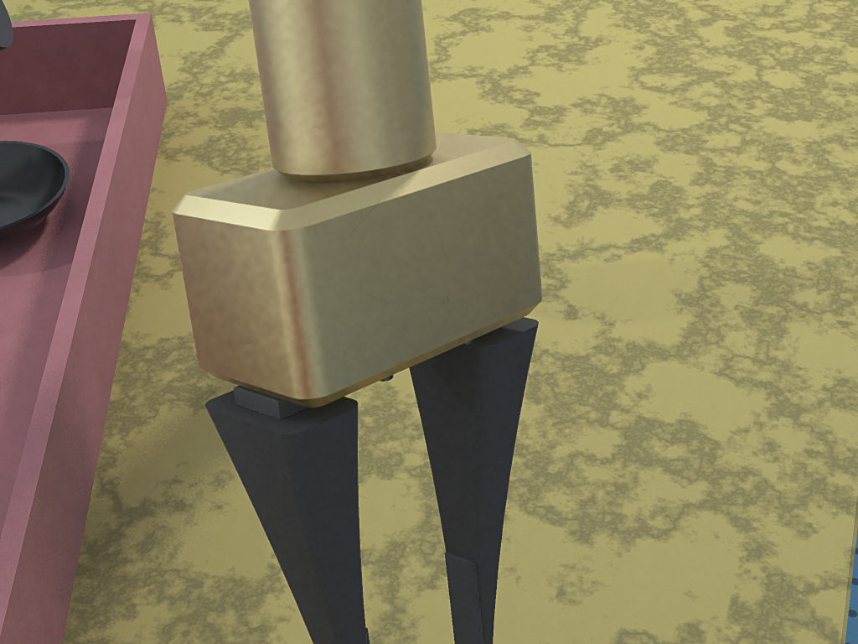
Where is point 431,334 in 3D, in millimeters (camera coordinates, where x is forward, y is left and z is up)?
(371, -1, -4)

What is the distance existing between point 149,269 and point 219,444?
0.181 m

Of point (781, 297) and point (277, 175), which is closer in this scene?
point (277, 175)

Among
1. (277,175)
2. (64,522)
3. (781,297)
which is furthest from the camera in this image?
(781,297)

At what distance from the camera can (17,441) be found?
70.7 centimetres

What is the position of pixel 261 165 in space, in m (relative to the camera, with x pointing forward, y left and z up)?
(0.938, 0.122, 0.114)

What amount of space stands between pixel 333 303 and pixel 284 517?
72mm

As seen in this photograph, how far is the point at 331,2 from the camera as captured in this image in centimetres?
34.0

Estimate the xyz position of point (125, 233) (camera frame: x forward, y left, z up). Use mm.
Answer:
(816, 193, 56)

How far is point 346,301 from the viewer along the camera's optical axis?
346mm

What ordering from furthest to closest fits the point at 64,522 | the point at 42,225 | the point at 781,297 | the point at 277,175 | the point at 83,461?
1. the point at 42,225
2. the point at 781,297
3. the point at 83,461
4. the point at 64,522
5. the point at 277,175

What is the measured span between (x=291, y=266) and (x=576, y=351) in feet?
1.442

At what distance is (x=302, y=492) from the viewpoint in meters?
0.363

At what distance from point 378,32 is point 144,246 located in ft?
1.784

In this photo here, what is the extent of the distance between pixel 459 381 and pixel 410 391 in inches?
12.62

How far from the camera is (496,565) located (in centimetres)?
44.1

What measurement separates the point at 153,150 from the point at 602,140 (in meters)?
0.329

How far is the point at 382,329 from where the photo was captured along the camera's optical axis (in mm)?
357

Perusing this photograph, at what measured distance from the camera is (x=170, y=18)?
45.19 inches

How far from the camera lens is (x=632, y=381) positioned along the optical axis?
73.2 cm

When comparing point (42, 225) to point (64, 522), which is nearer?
point (64, 522)

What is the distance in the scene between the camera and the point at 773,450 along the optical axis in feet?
2.243
